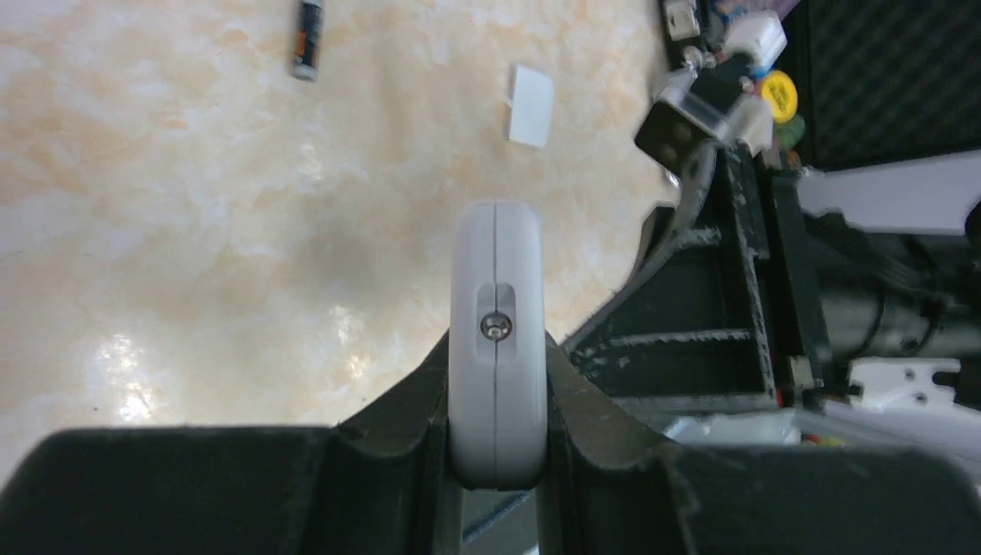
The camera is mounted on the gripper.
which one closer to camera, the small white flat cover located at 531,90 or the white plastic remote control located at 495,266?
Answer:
I'd say the white plastic remote control.
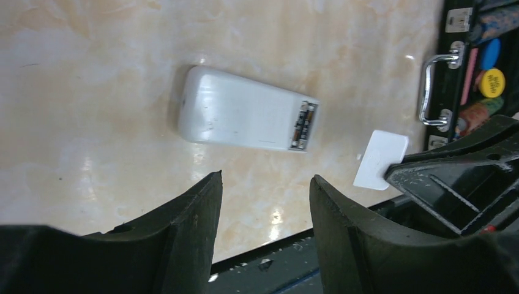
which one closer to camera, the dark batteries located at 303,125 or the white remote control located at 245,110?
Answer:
I'd say the white remote control.
